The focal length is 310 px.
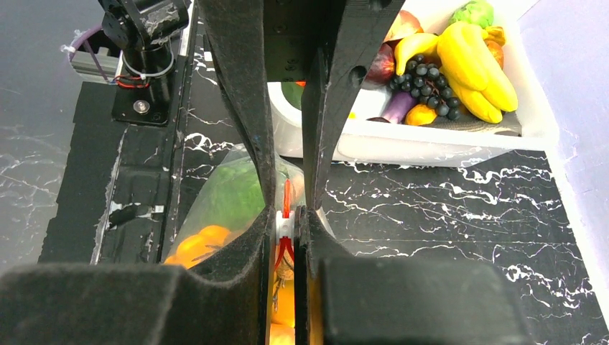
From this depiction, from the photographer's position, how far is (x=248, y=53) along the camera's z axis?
4.61 inches

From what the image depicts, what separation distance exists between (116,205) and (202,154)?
12.0cm

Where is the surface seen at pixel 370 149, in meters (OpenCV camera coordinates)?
(0.088, -0.034, 0.415)

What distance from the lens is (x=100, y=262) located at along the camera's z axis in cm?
34.8

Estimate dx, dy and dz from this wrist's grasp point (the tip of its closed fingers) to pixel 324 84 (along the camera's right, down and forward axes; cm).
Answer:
(1.7, -5.7, -1.4)

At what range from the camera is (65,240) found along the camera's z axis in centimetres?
34.4

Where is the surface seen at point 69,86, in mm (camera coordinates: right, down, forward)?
(-312, -118, 407)

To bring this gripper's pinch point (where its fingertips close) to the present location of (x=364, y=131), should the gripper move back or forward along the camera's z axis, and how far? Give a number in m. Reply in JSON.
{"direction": "forward", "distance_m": 0.189}

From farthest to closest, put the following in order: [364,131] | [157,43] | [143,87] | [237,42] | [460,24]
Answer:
1. [460,24]
2. [143,87]
3. [157,43]
4. [364,131]
5. [237,42]

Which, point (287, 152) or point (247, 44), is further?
point (287, 152)

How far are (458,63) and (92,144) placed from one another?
1.679 ft

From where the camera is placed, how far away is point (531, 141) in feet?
1.36

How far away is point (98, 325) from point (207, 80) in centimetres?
48.5

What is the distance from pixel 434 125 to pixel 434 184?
10.6cm

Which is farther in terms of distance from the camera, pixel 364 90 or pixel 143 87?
pixel 364 90

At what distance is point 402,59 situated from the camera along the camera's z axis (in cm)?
49.6

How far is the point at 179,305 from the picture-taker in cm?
4.0

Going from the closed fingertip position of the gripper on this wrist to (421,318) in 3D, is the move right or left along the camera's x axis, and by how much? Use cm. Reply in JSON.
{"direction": "right", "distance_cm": 1.9}

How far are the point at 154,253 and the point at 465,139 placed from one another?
40.0cm

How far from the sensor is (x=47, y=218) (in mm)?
346

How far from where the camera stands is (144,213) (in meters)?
0.38

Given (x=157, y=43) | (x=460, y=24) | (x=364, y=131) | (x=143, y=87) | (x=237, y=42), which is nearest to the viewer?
(x=237, y=42)

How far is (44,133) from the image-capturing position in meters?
0.38

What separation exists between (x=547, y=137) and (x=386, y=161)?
0.23 m

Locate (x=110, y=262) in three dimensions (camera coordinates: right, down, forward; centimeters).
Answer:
(-22.1, 9.9, 35.1)

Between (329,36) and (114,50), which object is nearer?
(329,36)

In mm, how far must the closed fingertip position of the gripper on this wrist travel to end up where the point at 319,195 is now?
25
